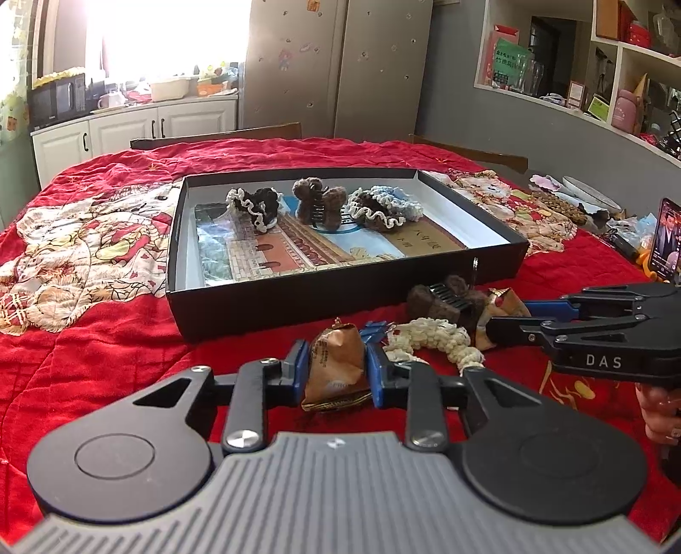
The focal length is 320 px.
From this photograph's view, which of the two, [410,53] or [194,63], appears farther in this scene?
[194,63]

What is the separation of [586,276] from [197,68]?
2.20 m

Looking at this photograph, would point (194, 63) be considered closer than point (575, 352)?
No

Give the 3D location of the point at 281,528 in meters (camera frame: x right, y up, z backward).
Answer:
(-0.009, -0.040, -0.036)

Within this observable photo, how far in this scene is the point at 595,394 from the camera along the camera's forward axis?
0.548 ft

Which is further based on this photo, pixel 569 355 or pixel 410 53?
pixel 410 53

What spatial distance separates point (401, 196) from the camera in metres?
0.38

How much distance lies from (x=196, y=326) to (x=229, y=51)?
2154mm

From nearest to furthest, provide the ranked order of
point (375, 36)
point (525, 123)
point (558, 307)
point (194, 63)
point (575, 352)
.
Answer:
point (575, 352) < point (558, 307) < point (525, 123) < point (375, 36) < point (194, 63)

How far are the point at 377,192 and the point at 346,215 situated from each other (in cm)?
4.4

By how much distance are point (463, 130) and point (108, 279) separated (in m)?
1.52

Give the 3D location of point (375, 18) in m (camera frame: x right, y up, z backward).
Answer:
(0.183, 1.210, -1.157)

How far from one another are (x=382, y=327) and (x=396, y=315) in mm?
30

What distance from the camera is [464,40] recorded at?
115.2 centimetres

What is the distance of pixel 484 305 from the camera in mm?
213

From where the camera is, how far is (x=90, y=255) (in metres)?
0.25

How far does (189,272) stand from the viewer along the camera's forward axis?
23.4 cm

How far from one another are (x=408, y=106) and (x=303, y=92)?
1.858 feet

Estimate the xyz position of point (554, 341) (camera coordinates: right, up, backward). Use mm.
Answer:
(115, -38, -137)

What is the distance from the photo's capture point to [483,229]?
334 mm

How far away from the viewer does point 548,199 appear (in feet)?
1.99

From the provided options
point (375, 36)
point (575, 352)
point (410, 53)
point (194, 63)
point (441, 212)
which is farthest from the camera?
point (194, 63)

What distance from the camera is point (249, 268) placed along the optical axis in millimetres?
250
